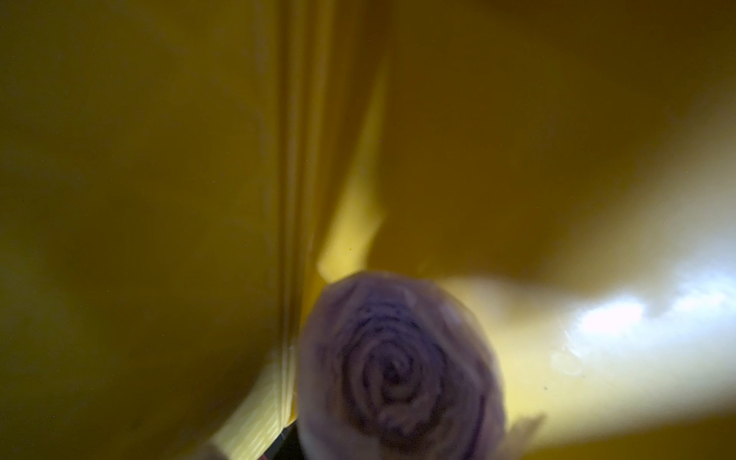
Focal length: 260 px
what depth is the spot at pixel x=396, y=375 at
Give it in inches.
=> 3.9 inches
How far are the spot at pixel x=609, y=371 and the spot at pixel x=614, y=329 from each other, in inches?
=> 0.6 inches
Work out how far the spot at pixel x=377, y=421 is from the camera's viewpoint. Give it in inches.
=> 2.6 inches
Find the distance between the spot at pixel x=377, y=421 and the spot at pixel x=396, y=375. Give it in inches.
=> 1.3 inches
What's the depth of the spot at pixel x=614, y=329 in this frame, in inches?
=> 3.1 inches
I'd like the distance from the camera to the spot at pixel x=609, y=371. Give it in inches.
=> 3.2 inches
